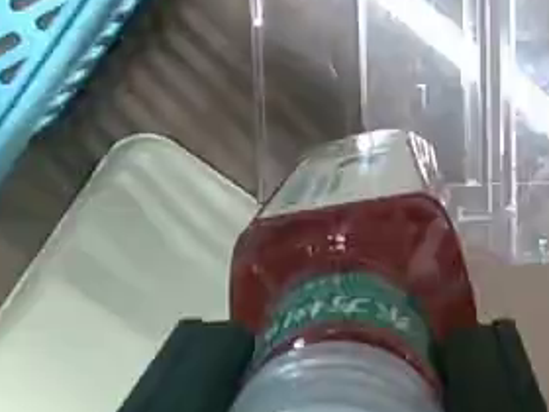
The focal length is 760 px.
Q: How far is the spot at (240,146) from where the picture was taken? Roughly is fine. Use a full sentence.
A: The camera sees the spot at (240,146) at a depth of 551 millimetres.
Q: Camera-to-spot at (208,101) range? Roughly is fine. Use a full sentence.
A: The z-distance from the camera to the spot at (208,101) is 547 millimetres.
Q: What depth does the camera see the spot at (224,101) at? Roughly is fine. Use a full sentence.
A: Along the camera's viewing axis, the spot at (224,101) is 545 millimetres out.
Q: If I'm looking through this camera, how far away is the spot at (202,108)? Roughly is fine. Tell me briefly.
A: The spot at (202,108) is at a depth of 549 millimetres.
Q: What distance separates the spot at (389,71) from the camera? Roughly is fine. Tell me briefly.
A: The depth at the spot at (389,71) is 525 millimetres.
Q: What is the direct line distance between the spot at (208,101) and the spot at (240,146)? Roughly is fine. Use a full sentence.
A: The estimated distance from the spot at (240,146) to the spot at (208,101) is 39 millimetres.
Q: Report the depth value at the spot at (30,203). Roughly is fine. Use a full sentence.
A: As far as I can tell, the spot at (30,203) is 580 millimetres from the camera.
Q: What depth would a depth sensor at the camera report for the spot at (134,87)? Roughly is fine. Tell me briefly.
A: The depth of the spot at (134,87) is 552 millimetres.
